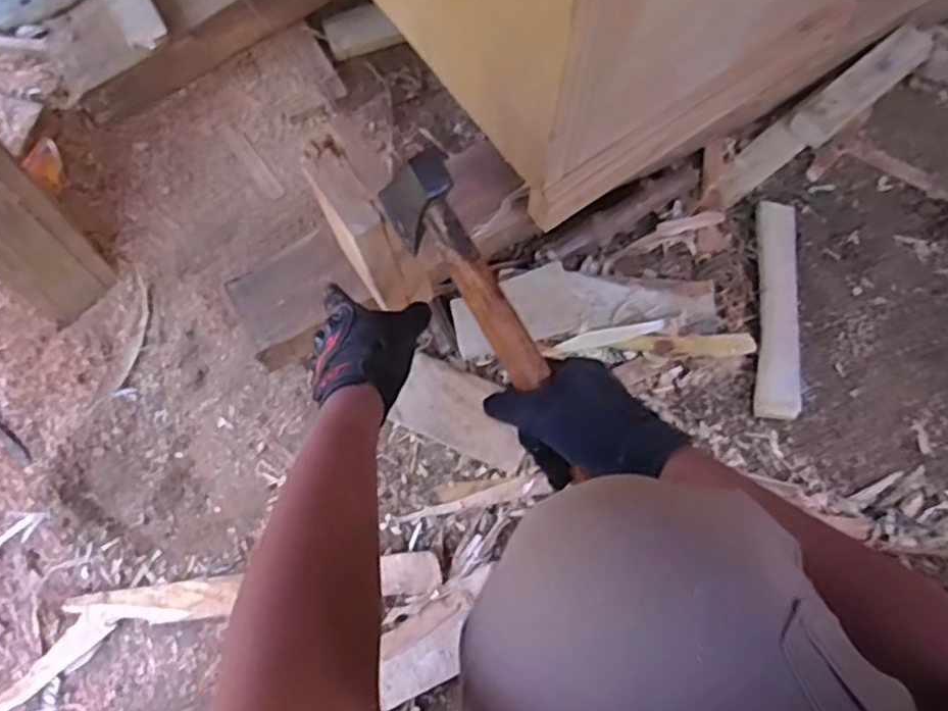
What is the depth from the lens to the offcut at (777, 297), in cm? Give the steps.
Opposite edges: (779, 202), (777, 419)
Actual size across the view ~ 26.9 cm
Size in the image = sqrt((779 - 777)**2 + (419 - 202)**2) = 217 px
Focal length ~ 680 px
Distance = focal length * actual size / size in the image = 680 * 26.9 / 217 = 84.3 cm
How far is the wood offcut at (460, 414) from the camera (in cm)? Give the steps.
Opposite edges: (398, 395), (524, 451)
Actual size across the view ~ 16.8 cm
Size in the image = sqrt((524 - 398)**2 + (451 - 395)**2) = 138 px
Distance = focal length * actual size / size in the image = 680 * 16.8 / 138 = 82.8 cm
